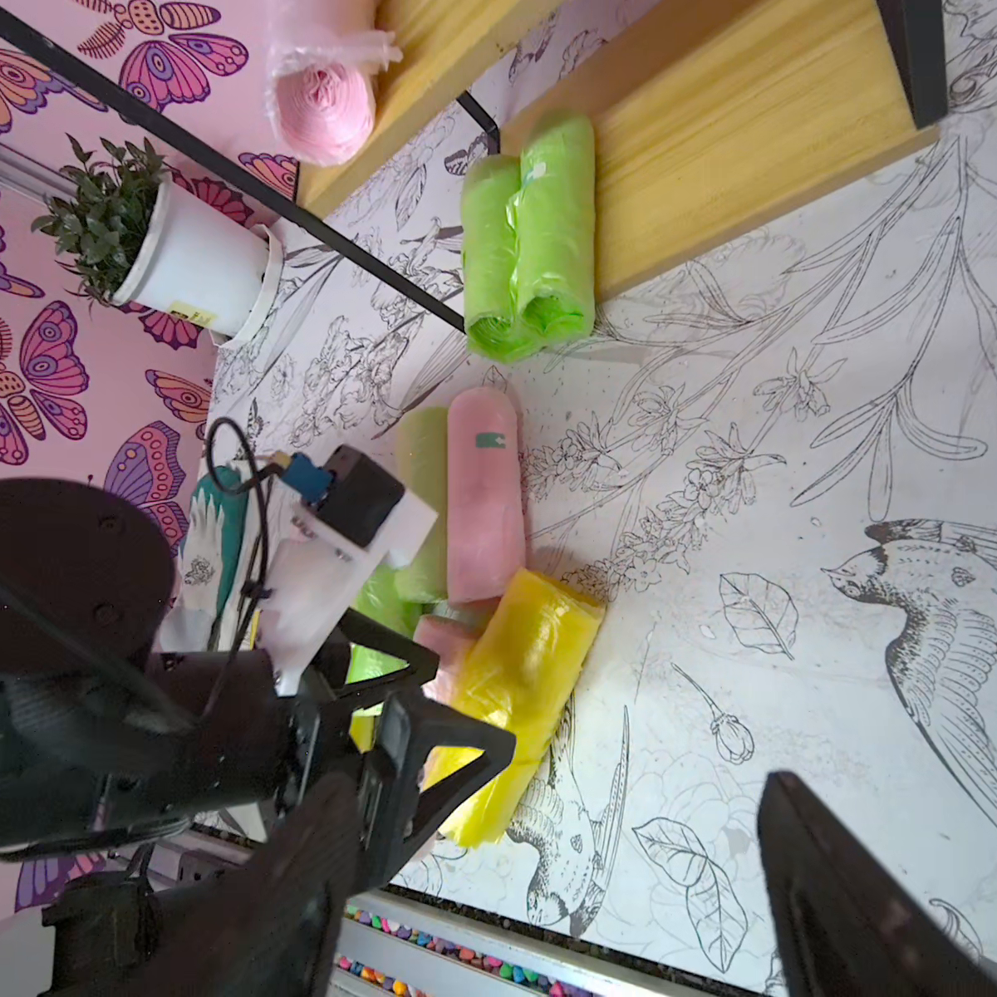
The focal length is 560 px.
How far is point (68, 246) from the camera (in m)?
0.59
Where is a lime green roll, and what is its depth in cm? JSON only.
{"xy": [499, 344], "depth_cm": 40.1}
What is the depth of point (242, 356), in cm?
75.4
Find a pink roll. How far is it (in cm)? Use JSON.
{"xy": [483, 420], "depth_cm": 37.9}
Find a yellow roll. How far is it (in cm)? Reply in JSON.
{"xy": [522, 666], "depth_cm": 31.2}
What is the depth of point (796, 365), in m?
0.30
